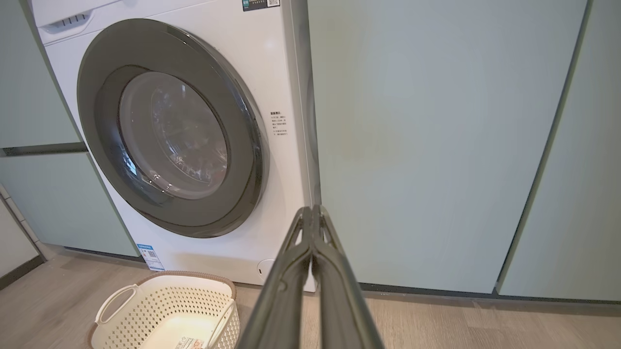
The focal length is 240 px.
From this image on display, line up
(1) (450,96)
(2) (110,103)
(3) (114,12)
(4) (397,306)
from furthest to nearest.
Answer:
1. (4) (397,306)
2. (2) (110,103)
3. (3) (114,12)
4. (1) (450,96)

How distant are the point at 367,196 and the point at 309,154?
0.154 m

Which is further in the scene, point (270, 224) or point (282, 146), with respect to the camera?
point (270, 224)

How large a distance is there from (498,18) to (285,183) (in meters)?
0.460

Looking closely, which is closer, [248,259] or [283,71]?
[283,71]

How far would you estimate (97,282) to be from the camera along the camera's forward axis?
0.822m

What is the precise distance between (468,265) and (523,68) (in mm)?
418

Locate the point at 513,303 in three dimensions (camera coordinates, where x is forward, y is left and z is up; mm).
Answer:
(608, -542, -347)

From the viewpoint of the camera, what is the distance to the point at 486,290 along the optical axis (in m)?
0.556

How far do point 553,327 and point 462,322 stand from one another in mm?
217

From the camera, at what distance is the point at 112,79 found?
49.1cm

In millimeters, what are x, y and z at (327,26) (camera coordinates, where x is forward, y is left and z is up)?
(383, -28, 242)

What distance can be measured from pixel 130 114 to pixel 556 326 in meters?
1.162

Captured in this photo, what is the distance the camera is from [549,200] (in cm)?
43.6

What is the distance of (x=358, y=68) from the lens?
1.318ft

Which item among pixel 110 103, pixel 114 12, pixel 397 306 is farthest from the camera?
pixel 397 306

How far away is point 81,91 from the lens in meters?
0.503

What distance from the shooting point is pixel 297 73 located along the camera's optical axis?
424 millimetres

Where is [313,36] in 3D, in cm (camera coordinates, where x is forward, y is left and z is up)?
(39.3, -0.6, 23.0)

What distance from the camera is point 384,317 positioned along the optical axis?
0.611m

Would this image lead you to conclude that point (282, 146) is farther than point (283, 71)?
Yes

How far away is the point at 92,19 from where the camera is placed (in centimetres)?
45.0

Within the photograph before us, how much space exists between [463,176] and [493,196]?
75 mm
